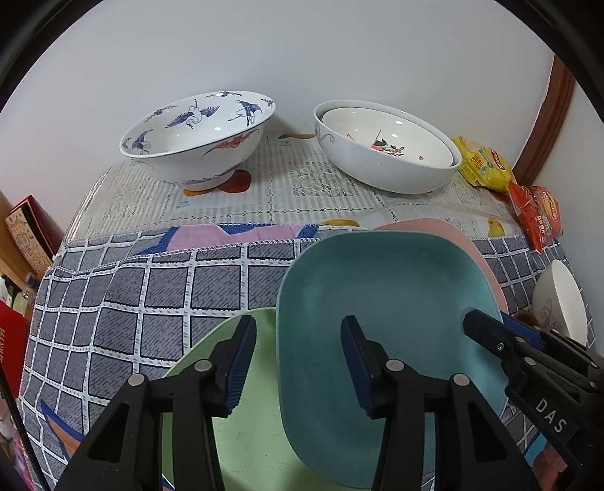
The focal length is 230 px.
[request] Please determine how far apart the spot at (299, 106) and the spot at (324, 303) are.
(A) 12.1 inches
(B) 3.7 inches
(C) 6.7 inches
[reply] (A) 12.1 inches
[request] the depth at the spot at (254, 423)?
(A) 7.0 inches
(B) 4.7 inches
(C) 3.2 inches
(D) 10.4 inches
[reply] (B) 4.7 inches
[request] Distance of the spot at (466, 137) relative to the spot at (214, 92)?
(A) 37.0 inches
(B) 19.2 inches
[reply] (B) 19.2 inches
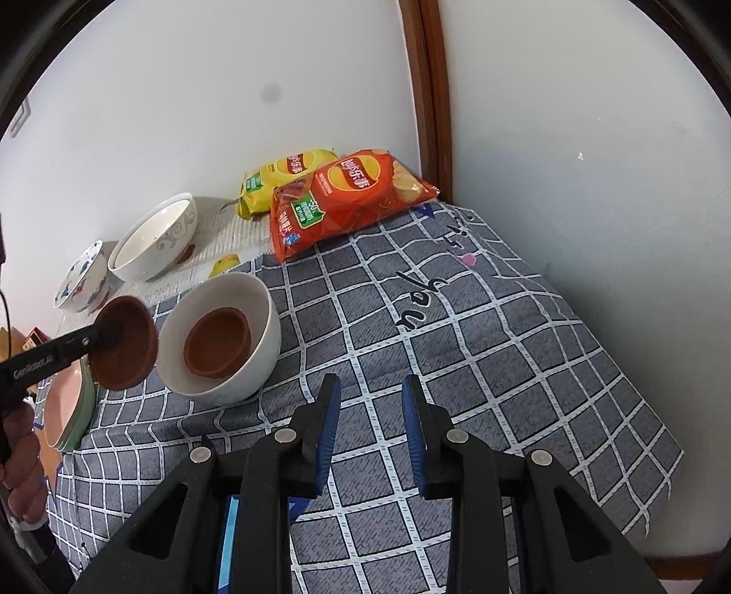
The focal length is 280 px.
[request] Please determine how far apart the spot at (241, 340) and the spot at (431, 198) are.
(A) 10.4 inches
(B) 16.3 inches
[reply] (A) 10.4 inches
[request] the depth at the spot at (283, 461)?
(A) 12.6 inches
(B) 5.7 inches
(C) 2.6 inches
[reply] (C) 2.6 inches
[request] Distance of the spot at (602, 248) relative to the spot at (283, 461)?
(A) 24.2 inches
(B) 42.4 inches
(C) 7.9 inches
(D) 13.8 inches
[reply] (D) 13.8 inches
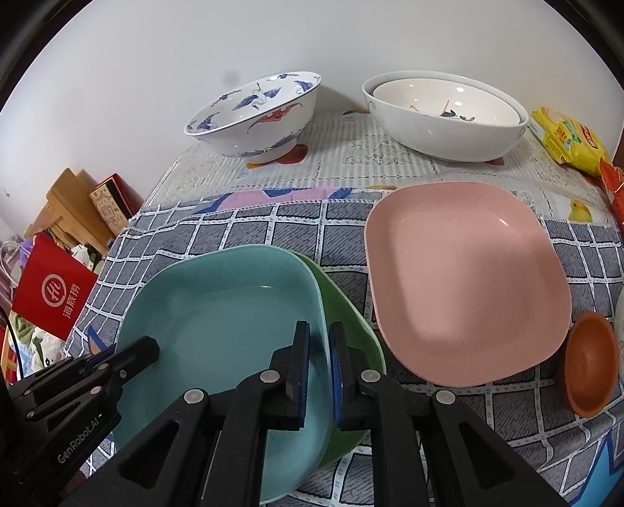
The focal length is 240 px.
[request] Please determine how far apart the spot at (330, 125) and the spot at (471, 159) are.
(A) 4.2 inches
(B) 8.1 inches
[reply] (B) 8.1 inches
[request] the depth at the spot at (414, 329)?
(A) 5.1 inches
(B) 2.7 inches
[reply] (A) 5.1 inches
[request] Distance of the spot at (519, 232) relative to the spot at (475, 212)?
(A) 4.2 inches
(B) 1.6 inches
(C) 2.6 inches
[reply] (B) 1.6 inches
